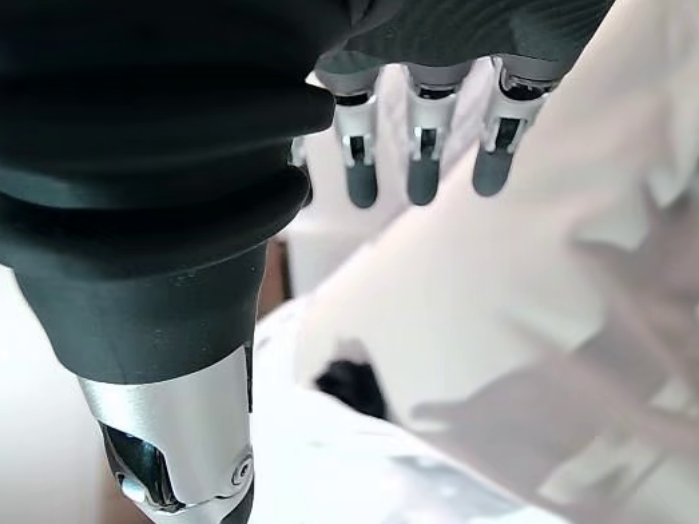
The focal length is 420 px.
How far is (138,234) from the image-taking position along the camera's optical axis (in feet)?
0.156

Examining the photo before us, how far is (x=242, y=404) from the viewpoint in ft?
0.238

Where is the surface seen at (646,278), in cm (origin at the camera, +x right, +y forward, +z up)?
(26.1, 36.4, -1.5)

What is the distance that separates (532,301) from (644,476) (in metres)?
0.157

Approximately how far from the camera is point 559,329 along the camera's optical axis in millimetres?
346

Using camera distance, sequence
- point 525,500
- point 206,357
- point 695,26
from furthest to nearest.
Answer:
point 695,26
point 525,500
point 206,357

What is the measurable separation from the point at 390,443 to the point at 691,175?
38.0cm

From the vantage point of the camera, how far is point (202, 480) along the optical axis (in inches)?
2.80

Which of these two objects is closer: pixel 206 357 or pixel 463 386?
pixel 206 357

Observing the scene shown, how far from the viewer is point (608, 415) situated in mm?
321

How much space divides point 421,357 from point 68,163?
0.406m

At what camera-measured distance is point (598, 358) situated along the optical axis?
335 mm

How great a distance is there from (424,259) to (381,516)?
0.870 ft

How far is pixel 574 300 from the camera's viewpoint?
349 mm

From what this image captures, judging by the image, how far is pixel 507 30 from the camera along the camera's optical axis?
0.309ft

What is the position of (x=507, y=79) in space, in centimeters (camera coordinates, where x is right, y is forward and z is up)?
(4.4, 12.2, 5.0)

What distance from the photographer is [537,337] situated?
1.143 feet

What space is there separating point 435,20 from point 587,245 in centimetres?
32.9

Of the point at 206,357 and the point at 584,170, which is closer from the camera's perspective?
the point at 206,357

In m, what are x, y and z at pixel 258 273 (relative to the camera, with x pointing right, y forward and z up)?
(-0.014, 0.067, -0.002)

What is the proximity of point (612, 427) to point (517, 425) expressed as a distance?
0.071 meters

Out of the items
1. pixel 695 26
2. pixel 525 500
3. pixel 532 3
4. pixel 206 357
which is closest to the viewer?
pixel 206 357

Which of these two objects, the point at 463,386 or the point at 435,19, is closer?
the point at 435,19
